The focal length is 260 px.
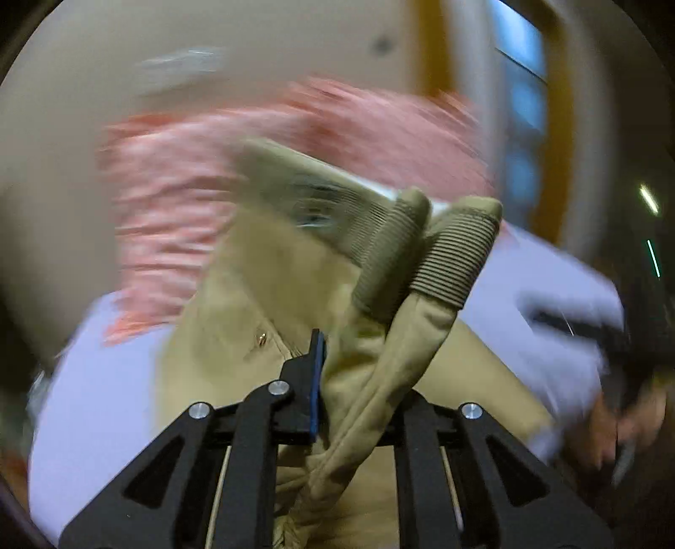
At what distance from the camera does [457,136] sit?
0.509 m

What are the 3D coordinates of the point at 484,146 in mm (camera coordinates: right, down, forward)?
(523, -458, 724)

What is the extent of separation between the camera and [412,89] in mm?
556

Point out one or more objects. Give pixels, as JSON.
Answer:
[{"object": "lavender bed sheet", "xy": [101, 405]}, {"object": "khaki pants", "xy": [295, 270]}]

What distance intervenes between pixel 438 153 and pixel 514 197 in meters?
1.299

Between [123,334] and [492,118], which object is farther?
[492,118]

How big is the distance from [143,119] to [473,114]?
3.095 feet

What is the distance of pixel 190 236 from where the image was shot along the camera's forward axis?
1.315 ft

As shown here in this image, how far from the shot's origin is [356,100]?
1.516 feet

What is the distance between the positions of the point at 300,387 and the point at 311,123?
54.6 cm

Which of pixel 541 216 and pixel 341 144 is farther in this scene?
pixel 541 216

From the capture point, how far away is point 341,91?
1.555 ft

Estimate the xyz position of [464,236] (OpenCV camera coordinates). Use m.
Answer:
(0.035, -0.011, 0.065)

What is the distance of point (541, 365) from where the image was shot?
0.246 metres

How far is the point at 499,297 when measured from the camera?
38.0cm

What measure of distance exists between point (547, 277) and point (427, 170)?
13.73 inches

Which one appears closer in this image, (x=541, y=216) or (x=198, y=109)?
(x=198, y=109)

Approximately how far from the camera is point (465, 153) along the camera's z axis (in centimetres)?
51.6
